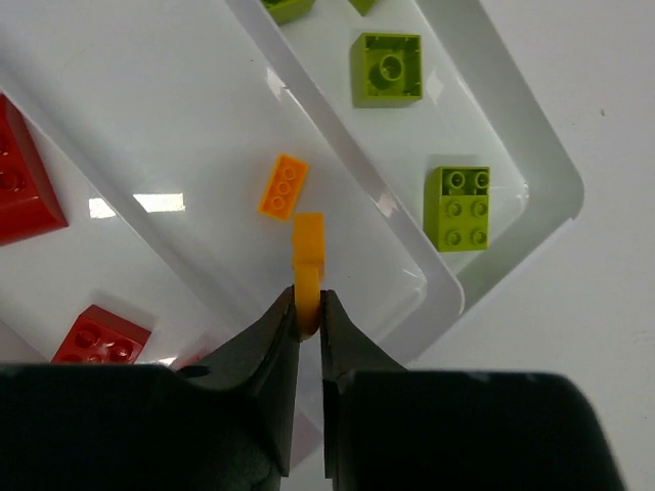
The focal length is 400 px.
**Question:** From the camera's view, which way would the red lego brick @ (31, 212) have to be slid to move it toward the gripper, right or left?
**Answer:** right

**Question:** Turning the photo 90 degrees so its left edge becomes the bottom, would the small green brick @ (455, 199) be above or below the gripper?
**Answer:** above

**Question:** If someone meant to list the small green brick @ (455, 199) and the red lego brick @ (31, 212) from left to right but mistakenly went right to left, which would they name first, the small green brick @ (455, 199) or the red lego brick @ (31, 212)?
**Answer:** the small green brick

